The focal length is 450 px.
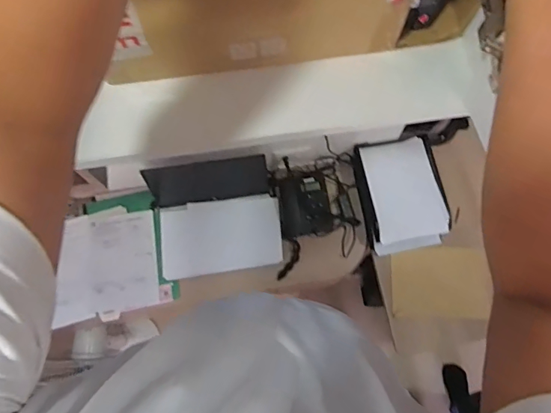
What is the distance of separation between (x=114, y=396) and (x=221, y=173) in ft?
4.042

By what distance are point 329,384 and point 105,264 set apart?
121.1 centimetres

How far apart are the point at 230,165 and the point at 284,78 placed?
2.898 ft

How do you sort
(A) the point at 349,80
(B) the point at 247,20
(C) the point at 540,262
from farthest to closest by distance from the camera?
(A) the point at 349,80 > (B) the point at 247,20 > (C) the point at 540,262

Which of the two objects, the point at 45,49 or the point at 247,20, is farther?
the point at 247,20

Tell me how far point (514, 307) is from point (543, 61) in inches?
6.80

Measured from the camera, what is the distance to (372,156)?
4.592ft

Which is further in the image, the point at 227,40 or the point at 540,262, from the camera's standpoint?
the point at 227,40

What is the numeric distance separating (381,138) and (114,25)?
1.220 m

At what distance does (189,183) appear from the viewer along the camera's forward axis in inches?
57.51

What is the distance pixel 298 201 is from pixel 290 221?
0.070 m

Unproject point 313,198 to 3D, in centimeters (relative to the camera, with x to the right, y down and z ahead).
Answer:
(12.2, -2.5, 144.5)

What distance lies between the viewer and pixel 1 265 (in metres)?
0.220

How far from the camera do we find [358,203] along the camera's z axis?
1.454m

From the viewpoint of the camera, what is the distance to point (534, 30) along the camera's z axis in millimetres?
275

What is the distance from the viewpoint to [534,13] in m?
0.272

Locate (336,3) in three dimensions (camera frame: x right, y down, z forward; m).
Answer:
(0.067, -0.222, 0.492)

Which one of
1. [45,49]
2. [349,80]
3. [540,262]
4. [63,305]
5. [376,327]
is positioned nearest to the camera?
[45,49]

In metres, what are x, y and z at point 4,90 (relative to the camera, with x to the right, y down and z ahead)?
(-0.132, -0.057, 0.231)

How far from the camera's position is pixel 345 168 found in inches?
59.82

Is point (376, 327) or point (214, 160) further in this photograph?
point (376, 327)

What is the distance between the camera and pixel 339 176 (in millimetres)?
1517

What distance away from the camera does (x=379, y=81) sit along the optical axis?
1.953 ft
